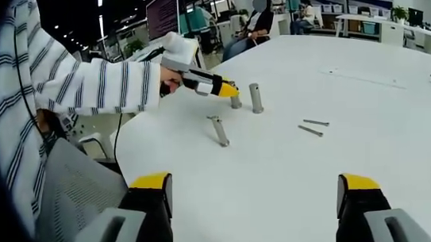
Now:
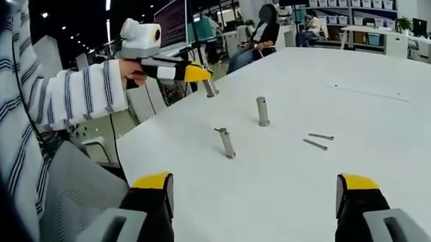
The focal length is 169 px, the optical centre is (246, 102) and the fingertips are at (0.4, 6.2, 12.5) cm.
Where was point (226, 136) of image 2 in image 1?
[219, 123]
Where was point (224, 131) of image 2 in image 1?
[216, 118]
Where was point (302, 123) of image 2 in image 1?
[296, 110]
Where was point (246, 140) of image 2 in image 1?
[240, 128]
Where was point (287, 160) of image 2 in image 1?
[282, 147]
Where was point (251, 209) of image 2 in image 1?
[246, 198]
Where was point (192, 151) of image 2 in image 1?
[186, 140]
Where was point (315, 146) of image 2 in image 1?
[310, 132]
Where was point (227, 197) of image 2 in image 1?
[222, 186]
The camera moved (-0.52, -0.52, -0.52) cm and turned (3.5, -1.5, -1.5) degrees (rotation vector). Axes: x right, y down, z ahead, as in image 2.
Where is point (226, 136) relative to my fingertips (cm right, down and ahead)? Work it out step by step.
In image 1: (219, 123)
Lens distortion: small
Corrected for the turn = (219, 123) rotated by (-3.5, 1.5, 1.5) degrees = (223, 133)
Disparity in x = 223 - 226 = -3 px, too small to triangulate
Depth by eye: about 28.0 cm
Right of the camera = (x - centre x) * depth / focal length = (226 - 246) * 28.0 / 169 = -3.3 cm
Down from the camera = (y - centre y) * depth / focal length = (136 - 102) * 28.0 / 169 = 5.6 cm
From the fingertips = (right, down, depth) - fingertips = (-3.3, 5.6, 28.0) - (0.4, 6.2, 12.5) = (-3.7, -0.6, 15.5) cm
If I closed now, would that point be between the fingertips? no
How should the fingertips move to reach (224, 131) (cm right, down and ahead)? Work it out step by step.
In image 1: (216, 118)
Lens distortion: small
Corrected for the turn = (216, 118) rotated by (-3.5, 1.5, 1.5) degrees = (220, 128)
Disparity in x = 220 - 224 = -4 px, too small to triangulate
Depth by eye: about 27.8 cm
Right of the camera = (x - centre x) * depth / focal length = (224 - 246) * 27.8 / 169 = -3.6 cm
Down from the camera = (y - centre y) * depth / focal length = (131 - 102) * 27.8 / 169 = 4.8 cm
From the fingertips = (right, down, depth) - fingertips = (-3.6, 4.8, 27.8) - (0.4, 6.2, 12.5) = (-4.0, -1.4, 15.3) cm
If I closed now, would that point be between the fingertips? no
